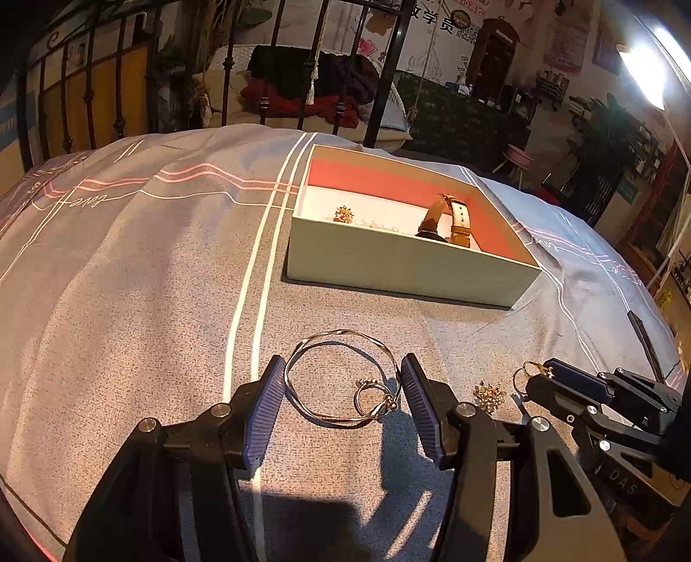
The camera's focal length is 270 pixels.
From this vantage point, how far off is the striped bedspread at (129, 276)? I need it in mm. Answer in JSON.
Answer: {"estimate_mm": 134}
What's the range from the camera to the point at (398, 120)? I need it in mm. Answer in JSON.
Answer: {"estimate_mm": 1216}
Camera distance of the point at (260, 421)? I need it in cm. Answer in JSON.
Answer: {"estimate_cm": 7.7}
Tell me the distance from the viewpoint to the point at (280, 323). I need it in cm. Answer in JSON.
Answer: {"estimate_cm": 14.6}
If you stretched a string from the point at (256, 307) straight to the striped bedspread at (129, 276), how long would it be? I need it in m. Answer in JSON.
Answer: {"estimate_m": 0.096}
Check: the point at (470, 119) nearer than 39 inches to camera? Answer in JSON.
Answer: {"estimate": false}
